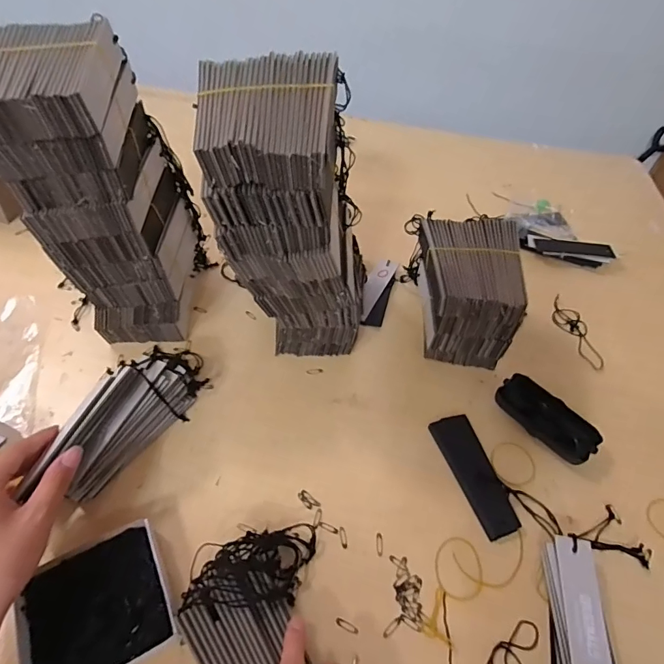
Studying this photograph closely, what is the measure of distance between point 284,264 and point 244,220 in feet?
0.179

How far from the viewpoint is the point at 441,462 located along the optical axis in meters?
0.449

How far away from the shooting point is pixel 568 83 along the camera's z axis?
146.2 centimetres

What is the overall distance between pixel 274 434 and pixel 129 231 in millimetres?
250

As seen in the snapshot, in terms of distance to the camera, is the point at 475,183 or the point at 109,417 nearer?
the point at 109,417

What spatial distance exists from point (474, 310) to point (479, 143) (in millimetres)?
689

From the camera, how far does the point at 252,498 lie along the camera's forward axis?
1.387 ft

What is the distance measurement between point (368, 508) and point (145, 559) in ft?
0.660

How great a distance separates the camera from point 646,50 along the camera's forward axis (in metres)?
1.329

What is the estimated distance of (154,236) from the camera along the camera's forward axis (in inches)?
17.58

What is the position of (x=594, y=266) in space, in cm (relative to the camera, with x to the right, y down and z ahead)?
(41.3, -10.3, 68.5)

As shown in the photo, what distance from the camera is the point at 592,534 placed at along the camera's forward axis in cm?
41.9

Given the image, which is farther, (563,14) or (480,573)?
(563,14)

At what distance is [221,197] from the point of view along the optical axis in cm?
32.9

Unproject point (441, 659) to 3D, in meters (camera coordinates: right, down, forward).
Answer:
(0.088, 0.262, 0.349)

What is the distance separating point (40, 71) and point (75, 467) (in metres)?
0.311

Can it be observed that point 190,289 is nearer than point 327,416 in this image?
No

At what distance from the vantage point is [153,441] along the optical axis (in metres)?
0.450

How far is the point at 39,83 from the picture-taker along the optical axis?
0.327 metres

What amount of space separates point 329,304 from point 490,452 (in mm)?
237

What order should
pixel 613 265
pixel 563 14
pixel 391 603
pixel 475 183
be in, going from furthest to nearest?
pixel 563 14, pixel 475 183, pixel 613 265, pixel 391 603

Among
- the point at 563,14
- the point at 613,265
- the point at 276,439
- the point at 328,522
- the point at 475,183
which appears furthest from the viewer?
the point at 563,14

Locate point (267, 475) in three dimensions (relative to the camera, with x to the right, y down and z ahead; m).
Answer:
(-0.066, 0.145, 0.440)
